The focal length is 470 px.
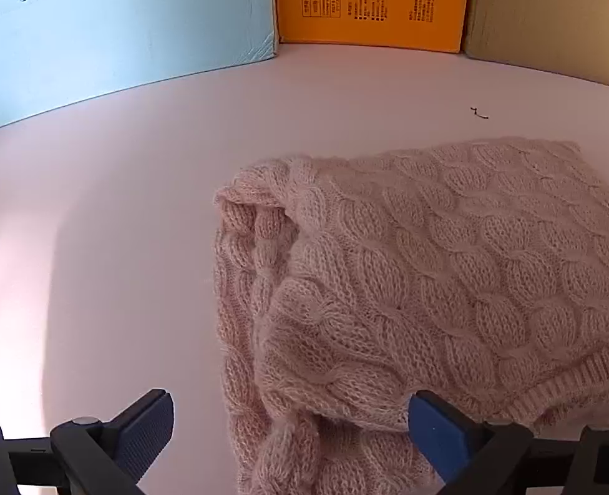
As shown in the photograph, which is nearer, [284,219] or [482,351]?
[482,351]

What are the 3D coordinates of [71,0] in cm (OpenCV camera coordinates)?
(-20.4, -22.6, 33.8)

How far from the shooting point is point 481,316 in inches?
6.75

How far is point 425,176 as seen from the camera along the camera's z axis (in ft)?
0.757

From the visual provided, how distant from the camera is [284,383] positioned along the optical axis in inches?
6.65

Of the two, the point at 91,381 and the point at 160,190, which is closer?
the point at 91,381

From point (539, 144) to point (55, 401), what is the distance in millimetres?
309

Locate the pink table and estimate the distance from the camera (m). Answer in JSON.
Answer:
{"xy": [113, 204], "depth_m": 0.301}

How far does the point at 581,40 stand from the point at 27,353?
574 mm

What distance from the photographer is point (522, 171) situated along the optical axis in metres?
0.236

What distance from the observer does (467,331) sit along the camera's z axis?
0.169 m

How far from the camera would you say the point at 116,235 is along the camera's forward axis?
0.280 metres

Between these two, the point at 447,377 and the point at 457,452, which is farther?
the point at 447,377

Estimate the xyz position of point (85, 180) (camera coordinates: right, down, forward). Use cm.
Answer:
(-16.5, -5.3, 32.3)

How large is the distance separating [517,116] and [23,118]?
0.476 m

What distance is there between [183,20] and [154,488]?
0.386 metres

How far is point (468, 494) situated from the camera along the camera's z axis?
0.220 feet

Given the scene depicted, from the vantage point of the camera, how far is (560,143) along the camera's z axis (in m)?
0.262

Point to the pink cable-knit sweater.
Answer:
(450,278)
